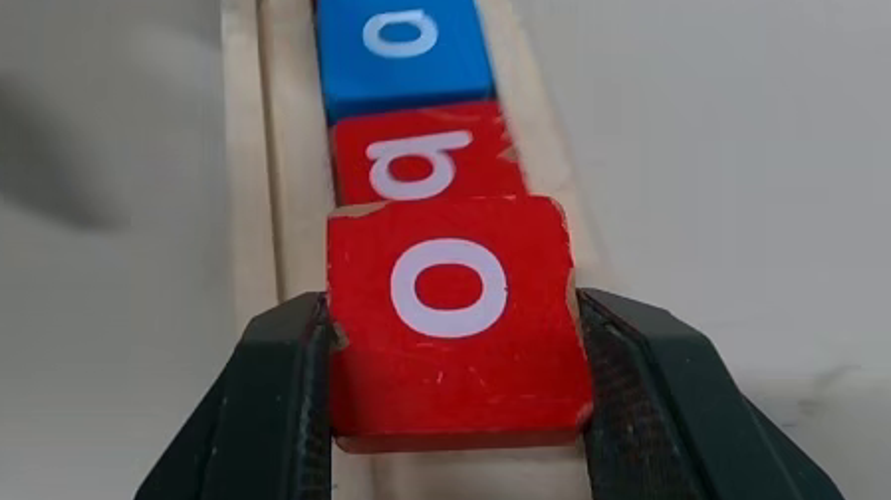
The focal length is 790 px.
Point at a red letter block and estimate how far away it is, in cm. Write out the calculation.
Position in the image: (453, 151)
Endpoints: (333, 159), (513, 146)
Span in the image = √((513 − 333)² + (159 − 146)²) = 180 px
Physical span ≈ 3.1 cm
Distance from the camera = focal length × physical span / span in the image = 790 × 3.1 / 180 = 13.6 cm
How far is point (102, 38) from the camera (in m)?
0.164
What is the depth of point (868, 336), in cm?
12.5
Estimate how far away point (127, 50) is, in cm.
16.2
